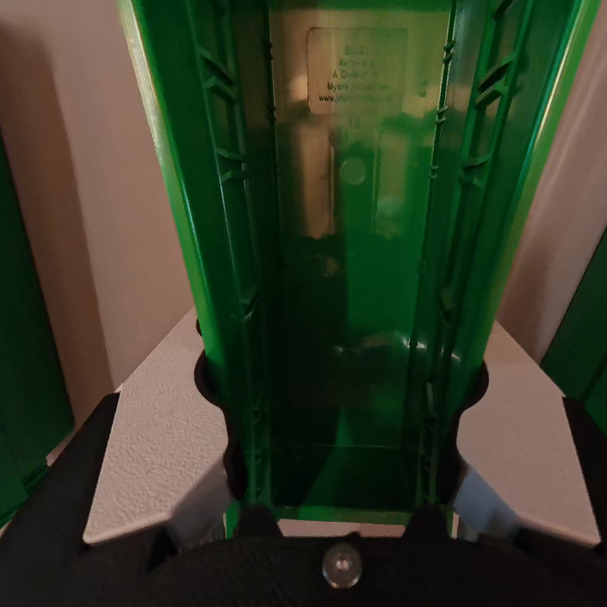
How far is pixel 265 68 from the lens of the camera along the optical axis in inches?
5.80

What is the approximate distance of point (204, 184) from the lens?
0.10 meters

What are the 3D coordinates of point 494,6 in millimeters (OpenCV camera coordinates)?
(56, -84, 98)

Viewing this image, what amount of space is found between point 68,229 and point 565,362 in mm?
296

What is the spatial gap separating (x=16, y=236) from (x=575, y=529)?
0.29 metres

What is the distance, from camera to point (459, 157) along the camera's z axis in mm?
115

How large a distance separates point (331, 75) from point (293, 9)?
1.05 inches

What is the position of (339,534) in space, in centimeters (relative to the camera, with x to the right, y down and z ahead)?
(3.4, 20.6, 28.0)

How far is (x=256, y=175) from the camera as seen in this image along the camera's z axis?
0.448ft

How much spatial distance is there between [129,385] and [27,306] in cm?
19.5

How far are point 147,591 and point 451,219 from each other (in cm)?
12.5

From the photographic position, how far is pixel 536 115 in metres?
0.07

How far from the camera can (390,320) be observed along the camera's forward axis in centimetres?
17.6

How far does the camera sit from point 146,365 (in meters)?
0.10

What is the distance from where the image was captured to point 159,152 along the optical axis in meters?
0.09

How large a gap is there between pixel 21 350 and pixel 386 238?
23.7 cm

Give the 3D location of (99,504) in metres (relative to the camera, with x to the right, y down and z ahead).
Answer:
(-0.036, 0.037, 0.063)

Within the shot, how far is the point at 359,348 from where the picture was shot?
0.18m
